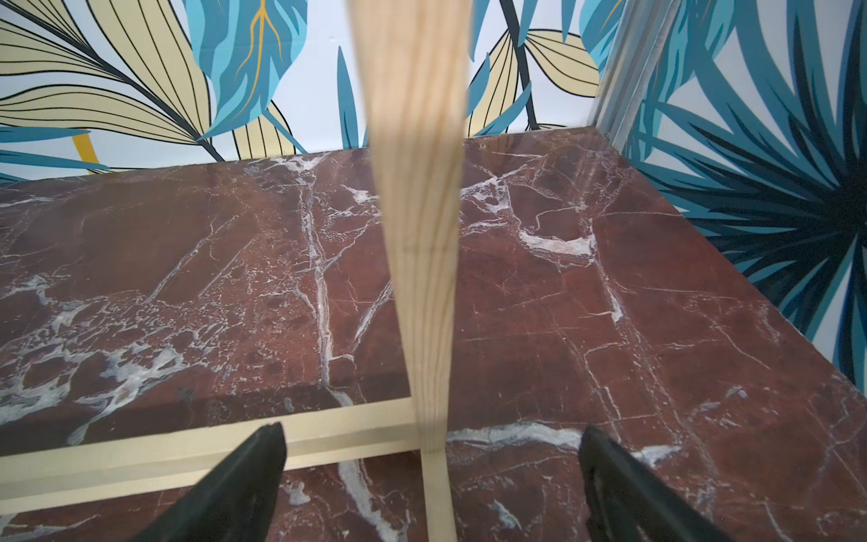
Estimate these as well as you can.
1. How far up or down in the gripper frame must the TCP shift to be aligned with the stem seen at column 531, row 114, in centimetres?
7.6 centimetres up
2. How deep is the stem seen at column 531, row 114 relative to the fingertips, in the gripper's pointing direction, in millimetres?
406 millimetres
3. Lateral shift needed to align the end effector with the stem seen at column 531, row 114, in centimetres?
14.3 centimetres to the right
